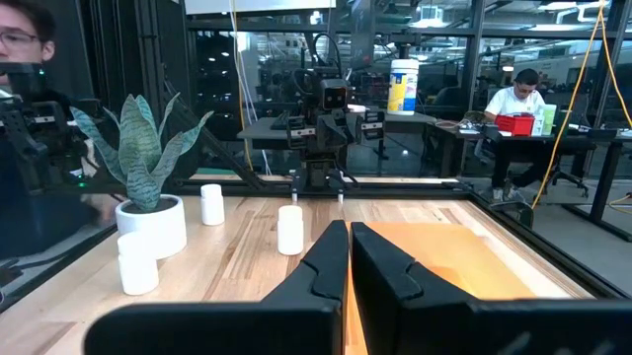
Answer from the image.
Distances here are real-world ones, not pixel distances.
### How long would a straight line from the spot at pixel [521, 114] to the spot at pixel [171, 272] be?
251.7 cm

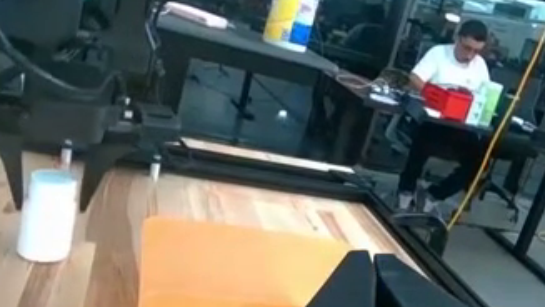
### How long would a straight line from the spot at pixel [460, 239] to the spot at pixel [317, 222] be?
289.1 cm

